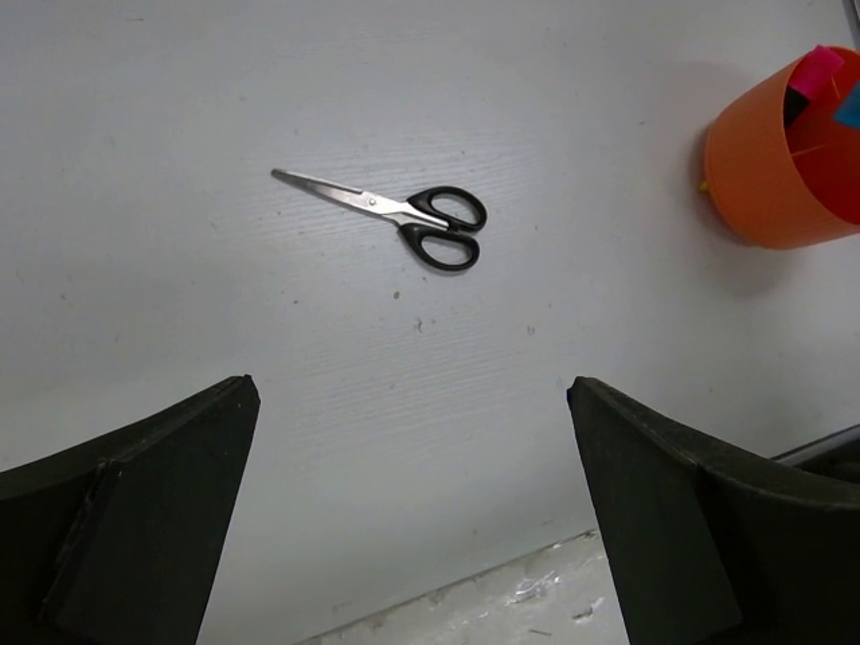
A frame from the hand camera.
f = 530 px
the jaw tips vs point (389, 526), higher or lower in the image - Higher
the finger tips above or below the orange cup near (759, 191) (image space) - Below
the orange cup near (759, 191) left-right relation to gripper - Right
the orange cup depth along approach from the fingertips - 10 inches
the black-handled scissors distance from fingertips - 10 inches
